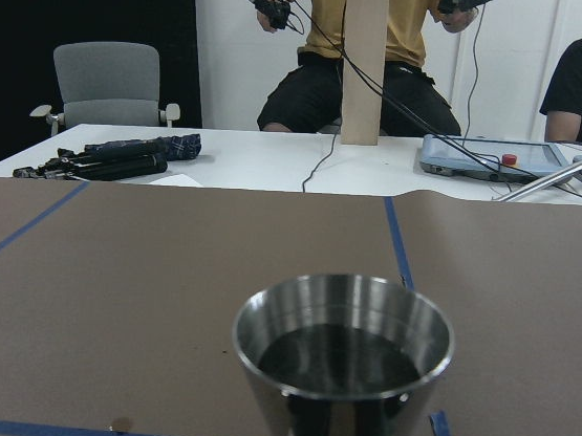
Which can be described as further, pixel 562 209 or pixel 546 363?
pixel 562 209

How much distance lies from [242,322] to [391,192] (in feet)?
2.454

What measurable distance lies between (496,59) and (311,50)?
116.8 centimetres

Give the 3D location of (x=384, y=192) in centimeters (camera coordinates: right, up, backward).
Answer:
(17.7, 4.9, -92.5)

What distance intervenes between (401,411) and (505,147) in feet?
3.476

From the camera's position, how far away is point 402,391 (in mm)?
173

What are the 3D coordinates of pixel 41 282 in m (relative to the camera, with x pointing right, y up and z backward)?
(-0.224, -0.058, -0.439)

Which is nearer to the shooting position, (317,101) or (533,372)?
(533,372)

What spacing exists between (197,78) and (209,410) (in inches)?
86.10

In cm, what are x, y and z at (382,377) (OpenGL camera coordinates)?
(4.1, -7.2, -21.9)

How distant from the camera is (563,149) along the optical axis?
3.870 ft

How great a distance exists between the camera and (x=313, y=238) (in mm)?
524

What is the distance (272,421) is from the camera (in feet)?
0.626

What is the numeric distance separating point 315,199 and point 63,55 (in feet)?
6.399

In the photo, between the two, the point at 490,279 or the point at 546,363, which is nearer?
the point at 546,363

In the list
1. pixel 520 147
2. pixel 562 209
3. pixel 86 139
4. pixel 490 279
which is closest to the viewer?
pixel 490 279

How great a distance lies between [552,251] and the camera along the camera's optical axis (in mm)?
500

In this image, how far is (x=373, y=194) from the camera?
0.918 meters

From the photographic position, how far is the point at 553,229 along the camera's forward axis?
54.9cm

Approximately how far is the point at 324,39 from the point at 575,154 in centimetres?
83.9

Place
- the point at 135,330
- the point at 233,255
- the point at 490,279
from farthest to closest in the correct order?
the point at 233,255, the point at 490,279, the point at 135,330

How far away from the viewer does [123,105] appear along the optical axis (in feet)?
7.232

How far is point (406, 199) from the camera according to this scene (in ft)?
2.014
